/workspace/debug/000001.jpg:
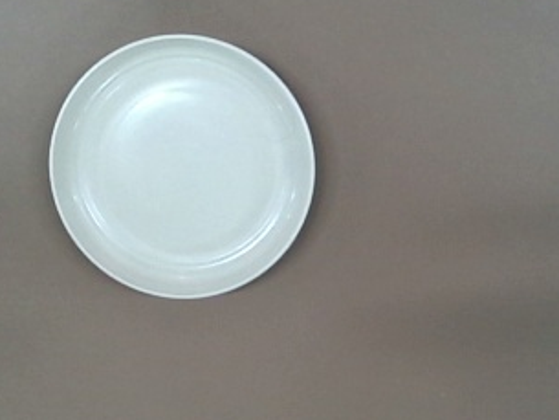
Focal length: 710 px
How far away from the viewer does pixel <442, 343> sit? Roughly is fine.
Roughly 58 centimeters.
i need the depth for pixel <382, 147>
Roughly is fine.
Roughly 55 centimeters.
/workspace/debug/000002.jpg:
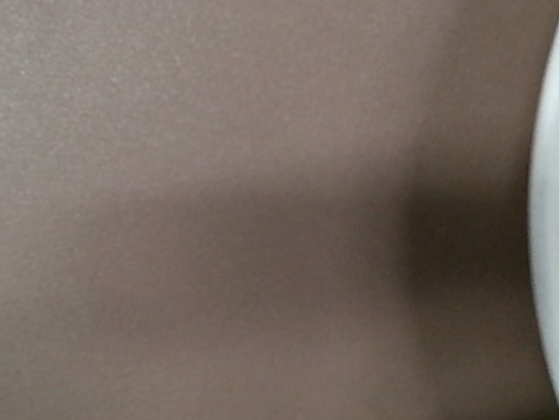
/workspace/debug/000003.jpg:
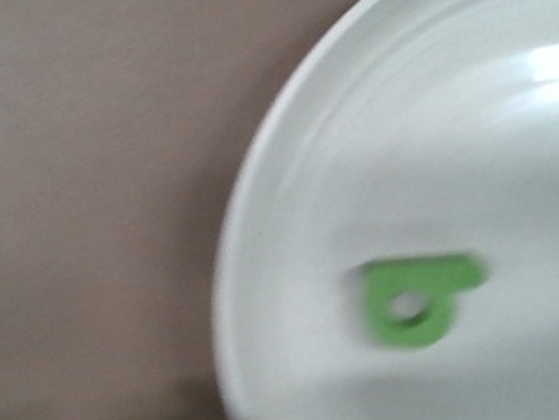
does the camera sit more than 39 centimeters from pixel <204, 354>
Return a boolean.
False
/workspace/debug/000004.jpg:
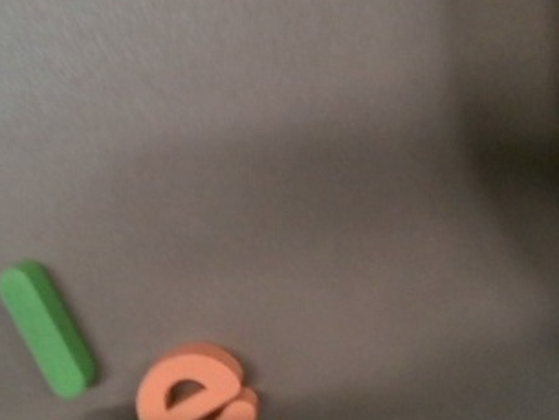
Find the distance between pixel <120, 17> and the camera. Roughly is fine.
Roughly 15 centimeters.
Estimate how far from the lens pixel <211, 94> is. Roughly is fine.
Roughly 16 centimeters.
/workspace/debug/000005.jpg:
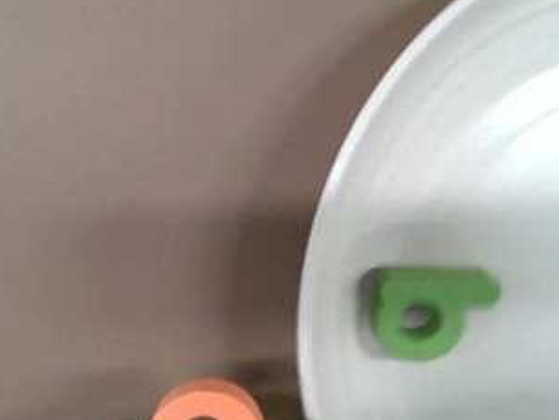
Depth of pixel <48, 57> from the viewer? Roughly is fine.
Roughly 18 centimeters.
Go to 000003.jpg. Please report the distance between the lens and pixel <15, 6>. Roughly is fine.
Roughly 19 centimeters.
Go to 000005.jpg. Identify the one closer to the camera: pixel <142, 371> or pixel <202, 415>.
Pixel <202, 415>.
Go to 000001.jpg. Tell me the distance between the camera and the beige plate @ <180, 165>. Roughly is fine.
Roughly 55 centimeters.
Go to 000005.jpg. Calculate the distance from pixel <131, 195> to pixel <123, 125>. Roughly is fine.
Roughly 2 centimeters.
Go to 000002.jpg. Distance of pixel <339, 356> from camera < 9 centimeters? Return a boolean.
False
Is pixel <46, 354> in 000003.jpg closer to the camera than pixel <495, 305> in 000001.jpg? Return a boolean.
True
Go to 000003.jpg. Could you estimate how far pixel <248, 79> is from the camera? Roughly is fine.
Roughly 19 centimeters.
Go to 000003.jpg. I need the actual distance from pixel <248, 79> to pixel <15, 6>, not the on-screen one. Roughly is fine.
Roughly 7 centimeters.
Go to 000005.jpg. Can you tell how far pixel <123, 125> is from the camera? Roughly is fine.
Roughly 18 centimeters.
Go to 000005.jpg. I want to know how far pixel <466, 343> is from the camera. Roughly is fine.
Roughly 19 centimeters.
